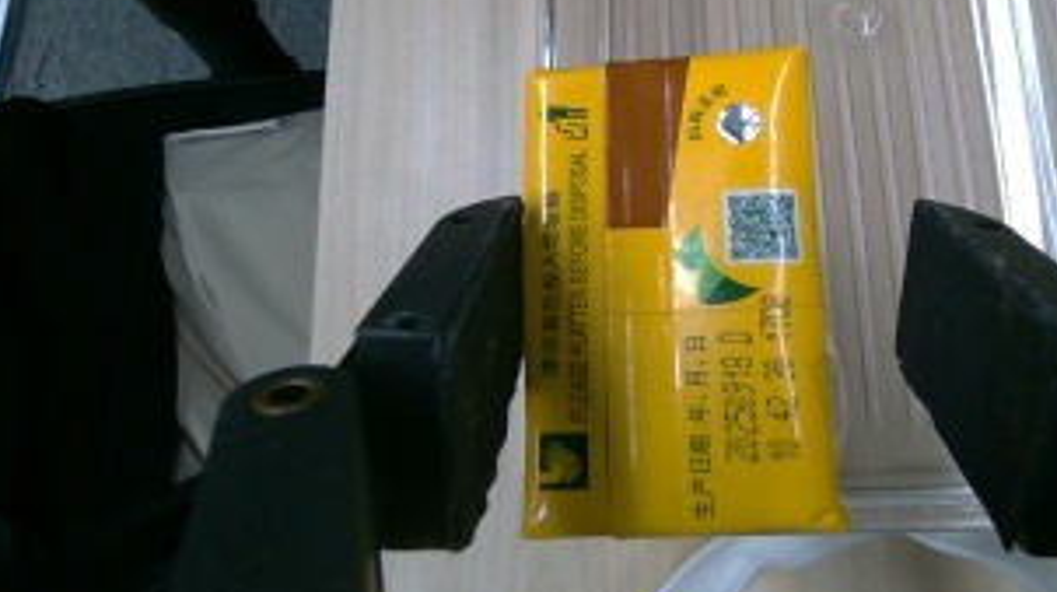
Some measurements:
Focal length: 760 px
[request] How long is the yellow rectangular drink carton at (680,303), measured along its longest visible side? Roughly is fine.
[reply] 6 centimeters
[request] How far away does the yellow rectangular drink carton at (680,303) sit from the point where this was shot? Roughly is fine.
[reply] 10 centimeters
